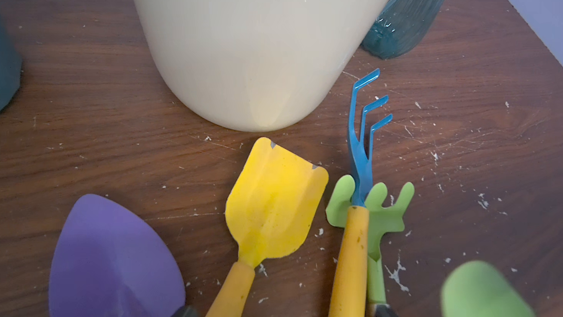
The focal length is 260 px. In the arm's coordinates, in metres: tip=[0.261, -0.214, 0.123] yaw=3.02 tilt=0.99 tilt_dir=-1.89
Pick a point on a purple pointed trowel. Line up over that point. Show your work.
Purple pointed trowel: at (115, 283)
Spot straight below the gripper: (241, 311)
Error right in the image ≈ -0.085 m
Error up in the image ≈ 0.016 m
Image right, in the arm's axes = (cos(yaw), sin(yaw)) = (cos(3.02), sin(3.02)) = (-0.993, 0.121)
Image up, in the arm's axes = (-sin(yaw), cos(yaw)) = (-0.121, -0.993)
Move = error right × image right + error up × image up = -0.085 × (-0.993, 0.121) + 0.016 × (-0.121, -0.993) = (0.082, -0.026) m
New position = tip + move = (0.261, -0.214) + (0.082, -0.026) = (0.343, -0.240) m
Length of the move = √(0.082² + (-0.026)²) = 0.086 m
Lined up before the move (within 0.02 m)? 0.086 ≥ 0.02, so no
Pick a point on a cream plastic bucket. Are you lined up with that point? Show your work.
Cream plastic bucket: at (252, 16)
Spot straight below the gripper: (241, 311)
Error right in the image ≈ -0.021 m (measured parallel to the ground, though from here the point appears right of the landing spot)
Error up in the image ≈ 0.120 m
Image right, in the arm's axes = (cos(yaw), sin(yaw)) = (cos(3.02), sin(3.02)) = (-0.993, 0.121)
Image up, in the arm's axes = (-sin(yaw), cos(yaw)) = (-0.121, -0.993)
Move = error right × image right + error up × image up = -0.021 × (-0.993, 0.121) + 0.120 × (-0.121, -0.993) = (0.006, -0.122) m
New position = tip + move = (0.261, -0.214) + (0.006, -0.122) = (0.267, -0.336) m
Length of the move = √(0.006² + (-0.122)²) = 0.122 m
Lined up (within 0.02 m)? 0.122 ≥ 0.02, so no
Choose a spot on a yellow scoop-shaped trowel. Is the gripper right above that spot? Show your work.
Yellow scoop-shaped trowel: at (273, 202)
Spot straight below the gripper: (241, 311)
Error right in the image ≈ 0.019 m
Error up in the image ≈ 0.073 m
Image right, in the arm's axes = (cos(yaw), sin(yaw)) = (cos(3.02), sin(3.02)) = (-0.993, 0.121)
Image up, in the arm's axes = (-sin(yaw), cos(yaw)) = (-0.121, -0.993)
Move = error right × image right + error up × image up = 0.019 × (-0.993, 0.121) + 0.073 × (-0.121, -0.993) = (-0.028, -0.070) m
New position = tip + move = (0.261, -0.214) + (-0.028, -0.070) = (0.233, -0.284) m
Length of the move = √((-0.028)² + (-0.070)²) = 0.075 m
Lined up (within 0.02 m)? 0.075 ≥ 0.02, so no
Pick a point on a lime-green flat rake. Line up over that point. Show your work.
Lime-green flat rake: at (384, 221)
Spot straight below the gripper: (241, 311)
Error right in the image ≈ 0.120 m
Error up in the image ≈ 0.064 m
Image right, in the arm's axes = (cos(yaw), sin(yaw)) = (cos(3.02), sin(3.02)) = (-0.993, 0.121)
Image up, in the arm's axes = (-sin(yaw), cos(yaw)) = (-0.121, -0.993)
Move = error right × image right + error up × image up = 0.120 × (-0.993, 0.121) + 0.064 × (-0.121, -0.993) = (-0.127, -0.049) m
New position = tip + move = (0.261, -0.214) + (-0.127, -0.049) = (0.134, -0.263) m
Length of the move = √((-0.127)² + (-0.049)²) = 0.136 m
Lined up before the move (within 0.02 m)? 0.136 ≥ 0.02, so no
